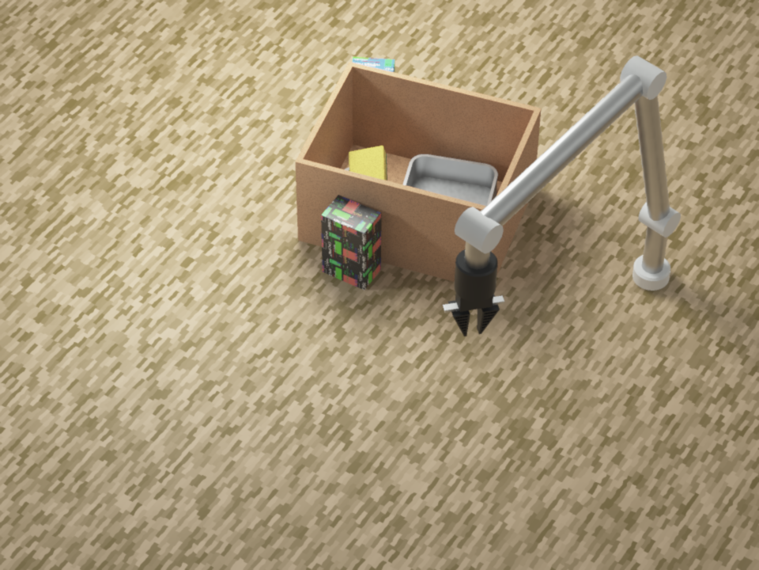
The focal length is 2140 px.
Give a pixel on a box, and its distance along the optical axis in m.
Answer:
(351, 241), 4.081 m

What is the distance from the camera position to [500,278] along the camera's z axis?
13.734 ft

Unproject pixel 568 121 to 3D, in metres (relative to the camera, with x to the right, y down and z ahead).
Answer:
(0.396, -0.341, 4.481)

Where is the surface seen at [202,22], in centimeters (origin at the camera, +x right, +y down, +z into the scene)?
(-38.8, -57.3, 468.4)

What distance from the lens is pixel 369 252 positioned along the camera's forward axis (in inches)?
161.73

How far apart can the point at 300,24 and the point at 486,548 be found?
1.426 metres

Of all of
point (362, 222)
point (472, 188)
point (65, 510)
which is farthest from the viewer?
point (472, 188)

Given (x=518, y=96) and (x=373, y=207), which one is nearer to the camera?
(x=373, y=207)

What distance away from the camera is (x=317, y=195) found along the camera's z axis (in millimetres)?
4134

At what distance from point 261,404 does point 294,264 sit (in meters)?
0.354

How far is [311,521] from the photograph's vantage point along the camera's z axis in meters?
3.798

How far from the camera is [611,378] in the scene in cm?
401.9

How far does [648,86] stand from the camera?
3.643 m

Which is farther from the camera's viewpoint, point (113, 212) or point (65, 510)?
point (113, 212)

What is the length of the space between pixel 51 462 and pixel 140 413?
0.190 m

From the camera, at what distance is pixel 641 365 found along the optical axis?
404.0cm

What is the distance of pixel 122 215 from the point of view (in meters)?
4.295

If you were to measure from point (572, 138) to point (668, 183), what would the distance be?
82.0cm
